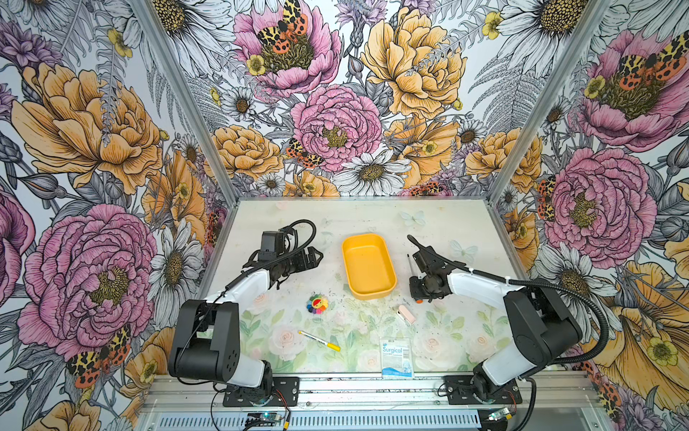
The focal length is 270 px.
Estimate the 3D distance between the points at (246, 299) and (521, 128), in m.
1.093
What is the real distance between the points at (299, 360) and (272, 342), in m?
0.101
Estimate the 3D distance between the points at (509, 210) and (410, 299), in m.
0.619
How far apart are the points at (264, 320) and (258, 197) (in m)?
0.606
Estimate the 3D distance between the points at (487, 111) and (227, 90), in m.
0.901
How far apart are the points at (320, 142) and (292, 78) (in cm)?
24.4
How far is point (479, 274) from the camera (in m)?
0.599
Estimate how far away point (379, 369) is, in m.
0.797
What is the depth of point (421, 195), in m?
1.287
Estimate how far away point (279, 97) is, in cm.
92.7
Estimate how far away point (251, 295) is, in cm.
57.7
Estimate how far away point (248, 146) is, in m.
1.074
